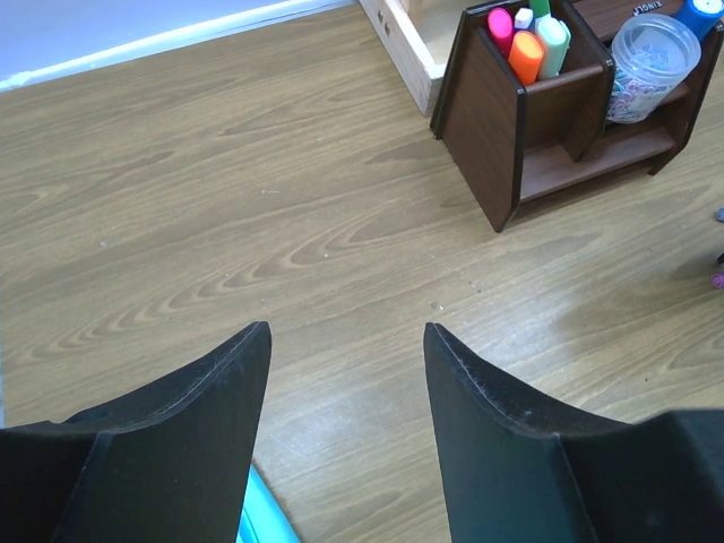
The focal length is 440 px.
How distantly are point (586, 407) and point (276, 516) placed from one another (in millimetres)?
252

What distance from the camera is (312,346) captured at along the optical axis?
37.3 centimetres

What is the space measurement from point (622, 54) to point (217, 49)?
1.381 feet

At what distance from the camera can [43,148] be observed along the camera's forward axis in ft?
1.491

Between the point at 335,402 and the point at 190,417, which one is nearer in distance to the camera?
the point at 190,417

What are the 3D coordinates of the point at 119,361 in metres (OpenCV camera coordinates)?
(-0.205, 0.071, 0.367)

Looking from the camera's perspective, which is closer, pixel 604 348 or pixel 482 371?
pixel 482 371

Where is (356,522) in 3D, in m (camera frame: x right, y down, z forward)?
(-0.006, 0.179, 0.321)

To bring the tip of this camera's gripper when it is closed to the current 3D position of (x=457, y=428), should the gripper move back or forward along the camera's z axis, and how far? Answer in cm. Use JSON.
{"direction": "back", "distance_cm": 5.2}

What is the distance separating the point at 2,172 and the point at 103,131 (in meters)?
0.104

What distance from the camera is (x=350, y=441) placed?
1.124ft

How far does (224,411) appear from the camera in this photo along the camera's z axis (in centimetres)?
10.1

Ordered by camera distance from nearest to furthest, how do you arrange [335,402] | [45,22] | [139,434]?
1. [139,434]
2. [335,402]
3. [45,22]

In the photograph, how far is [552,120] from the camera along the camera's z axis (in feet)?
1.197

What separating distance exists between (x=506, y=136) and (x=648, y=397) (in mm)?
241

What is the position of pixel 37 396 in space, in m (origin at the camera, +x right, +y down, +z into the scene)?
(-0.266, 0.097, 0.356)

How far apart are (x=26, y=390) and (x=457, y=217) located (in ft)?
1.310

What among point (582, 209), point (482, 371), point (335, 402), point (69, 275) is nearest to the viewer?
point (482, 371)

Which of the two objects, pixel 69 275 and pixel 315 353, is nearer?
pixel 315 353

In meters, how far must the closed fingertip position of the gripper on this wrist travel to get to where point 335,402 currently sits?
0.222

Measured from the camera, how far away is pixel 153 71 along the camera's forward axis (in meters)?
0.498

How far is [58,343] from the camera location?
1.224 ft

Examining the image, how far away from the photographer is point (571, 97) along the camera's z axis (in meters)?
0.344

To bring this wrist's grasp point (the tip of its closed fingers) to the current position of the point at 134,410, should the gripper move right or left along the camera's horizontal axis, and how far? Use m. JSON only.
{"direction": "left", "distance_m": 0.035}

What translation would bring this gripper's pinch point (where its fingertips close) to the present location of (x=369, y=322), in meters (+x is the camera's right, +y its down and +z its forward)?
(0.010, 0.021, 0.232)

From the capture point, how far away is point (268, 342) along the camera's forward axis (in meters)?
0.146

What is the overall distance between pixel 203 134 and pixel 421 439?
1.211 feet
